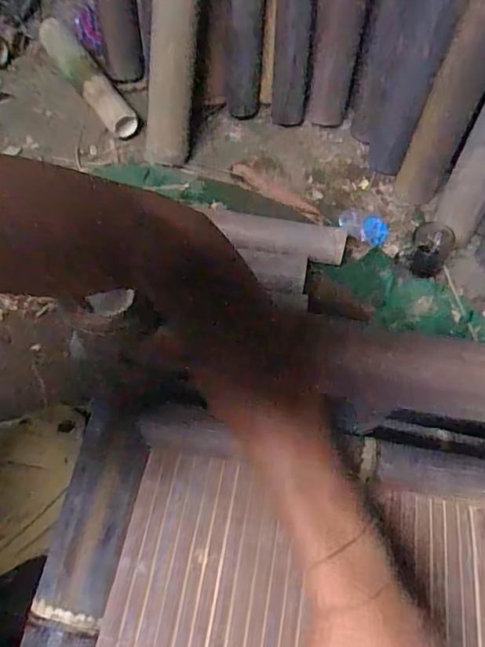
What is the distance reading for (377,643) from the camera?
0.850 feet

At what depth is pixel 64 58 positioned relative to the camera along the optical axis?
1.044 m

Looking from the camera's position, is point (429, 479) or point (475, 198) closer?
point (429, 479)

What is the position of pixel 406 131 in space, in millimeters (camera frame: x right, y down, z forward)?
(322, -376, 987)

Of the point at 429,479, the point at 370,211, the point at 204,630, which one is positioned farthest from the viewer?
the point at 370,211

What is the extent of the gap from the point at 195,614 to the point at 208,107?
3.092 feet

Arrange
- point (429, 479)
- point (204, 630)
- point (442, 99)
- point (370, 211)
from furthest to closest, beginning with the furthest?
point (370, 211) > point (442, 99) > point (429, 479) > point (204, 630)

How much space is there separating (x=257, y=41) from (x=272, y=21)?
61 millimetres

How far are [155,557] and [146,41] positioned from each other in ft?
2.998

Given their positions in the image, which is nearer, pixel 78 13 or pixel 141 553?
pixel 141 553

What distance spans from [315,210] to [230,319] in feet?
1.821

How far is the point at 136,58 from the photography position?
3.327 ft

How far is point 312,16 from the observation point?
2.782 ft

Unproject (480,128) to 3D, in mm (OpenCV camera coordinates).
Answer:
(409, -335, 866)

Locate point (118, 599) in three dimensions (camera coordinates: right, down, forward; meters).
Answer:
(-0.102, 0.228, 0.416)

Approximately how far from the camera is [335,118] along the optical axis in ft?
3.485

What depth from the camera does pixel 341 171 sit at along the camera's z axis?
1.042 meters

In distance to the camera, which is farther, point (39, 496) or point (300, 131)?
point (300, 131)

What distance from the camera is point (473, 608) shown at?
42.8 cm

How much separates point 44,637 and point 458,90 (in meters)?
0.944

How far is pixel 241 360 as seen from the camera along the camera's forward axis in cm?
45.9

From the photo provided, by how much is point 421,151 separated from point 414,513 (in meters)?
0.718

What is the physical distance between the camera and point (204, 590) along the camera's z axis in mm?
422
